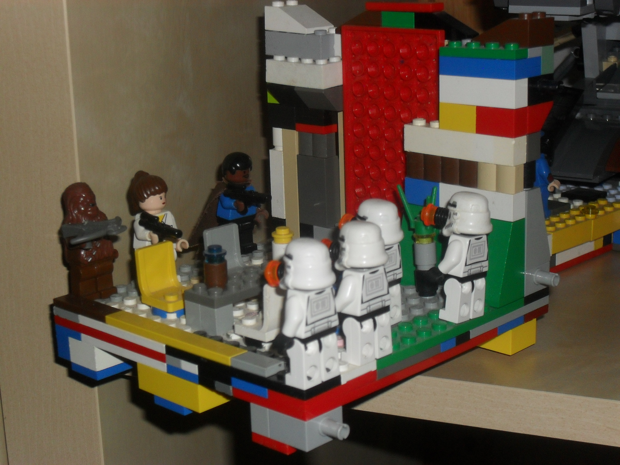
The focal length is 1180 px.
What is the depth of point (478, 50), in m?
0.404
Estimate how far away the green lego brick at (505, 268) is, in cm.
41.7
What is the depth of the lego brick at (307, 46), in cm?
47.5
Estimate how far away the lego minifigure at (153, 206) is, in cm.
44.3
